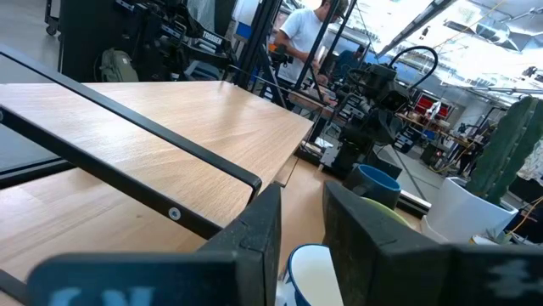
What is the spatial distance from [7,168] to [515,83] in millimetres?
5271

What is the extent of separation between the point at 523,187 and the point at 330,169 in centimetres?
449.4

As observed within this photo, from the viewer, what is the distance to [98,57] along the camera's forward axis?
234.2cm

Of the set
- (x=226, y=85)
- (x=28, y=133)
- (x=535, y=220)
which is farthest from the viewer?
(x=535, y=220)

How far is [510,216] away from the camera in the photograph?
534mm

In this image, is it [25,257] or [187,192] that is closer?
[187,192]

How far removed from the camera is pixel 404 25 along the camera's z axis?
3.71 m

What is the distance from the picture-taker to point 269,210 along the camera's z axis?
0.08 metres

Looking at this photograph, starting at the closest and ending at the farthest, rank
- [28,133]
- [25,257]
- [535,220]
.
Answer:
[28,133] → [25,257] → [535,220]

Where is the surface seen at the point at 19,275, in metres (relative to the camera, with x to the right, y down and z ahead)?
(-0.209, 0.102, 0.226)

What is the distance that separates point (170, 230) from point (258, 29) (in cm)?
66.7

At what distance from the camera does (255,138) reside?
0.32m

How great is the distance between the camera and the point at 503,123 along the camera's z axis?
0.55 m

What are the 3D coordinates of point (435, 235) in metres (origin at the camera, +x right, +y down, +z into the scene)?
(0.375, 0.186, 0.611)

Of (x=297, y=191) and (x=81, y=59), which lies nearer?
(x=297, y=191)

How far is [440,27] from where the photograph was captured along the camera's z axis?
390.6 centimetres

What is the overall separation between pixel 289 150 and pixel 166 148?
0.526ft

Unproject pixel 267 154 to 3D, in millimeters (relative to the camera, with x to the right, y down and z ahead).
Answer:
(-2, 1, 290)

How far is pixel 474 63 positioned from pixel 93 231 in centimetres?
500.0

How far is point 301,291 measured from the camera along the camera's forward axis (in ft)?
0.59

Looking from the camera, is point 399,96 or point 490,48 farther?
point 490,48

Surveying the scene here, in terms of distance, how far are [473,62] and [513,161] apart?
4.38 m

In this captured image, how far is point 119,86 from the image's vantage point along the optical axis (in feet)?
0.95
